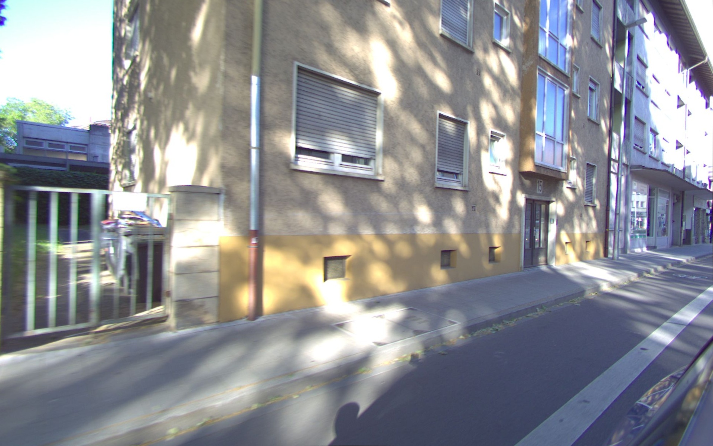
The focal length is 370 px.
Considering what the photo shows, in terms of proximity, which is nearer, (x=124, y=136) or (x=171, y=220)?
(x=171, y=220)

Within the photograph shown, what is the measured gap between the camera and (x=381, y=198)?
21.1ft

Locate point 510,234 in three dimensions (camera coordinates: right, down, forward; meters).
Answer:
(4.08, 0.39, 9.49)

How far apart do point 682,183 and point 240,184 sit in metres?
28.5

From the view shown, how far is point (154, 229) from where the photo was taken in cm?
432

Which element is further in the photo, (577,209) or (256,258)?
(577,209)

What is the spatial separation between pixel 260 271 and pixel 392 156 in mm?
3099

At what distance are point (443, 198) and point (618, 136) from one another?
1211 centimetres

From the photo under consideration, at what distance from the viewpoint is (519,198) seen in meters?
9.76

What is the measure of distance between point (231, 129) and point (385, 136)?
282 centimetres

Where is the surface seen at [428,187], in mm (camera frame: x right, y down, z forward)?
(1521, -586, 7280)

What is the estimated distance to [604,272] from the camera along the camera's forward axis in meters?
10.0

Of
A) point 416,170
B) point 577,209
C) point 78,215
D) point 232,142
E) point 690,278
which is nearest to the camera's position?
point 78,215

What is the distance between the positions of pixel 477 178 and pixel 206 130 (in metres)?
5.90

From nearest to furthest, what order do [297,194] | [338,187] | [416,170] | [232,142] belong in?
1. [232,142]
2. [297,194]
3. [338,187]
4. [416,170]

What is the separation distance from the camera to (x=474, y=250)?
8.39m

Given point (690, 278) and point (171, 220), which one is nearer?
point (171, 220)

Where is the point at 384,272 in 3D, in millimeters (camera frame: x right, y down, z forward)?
(571, 921, 6525)

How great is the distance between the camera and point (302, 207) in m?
5.42

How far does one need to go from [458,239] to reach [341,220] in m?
3.28

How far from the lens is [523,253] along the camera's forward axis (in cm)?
993

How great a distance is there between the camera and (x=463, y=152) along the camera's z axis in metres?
8.17

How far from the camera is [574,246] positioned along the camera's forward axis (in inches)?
487
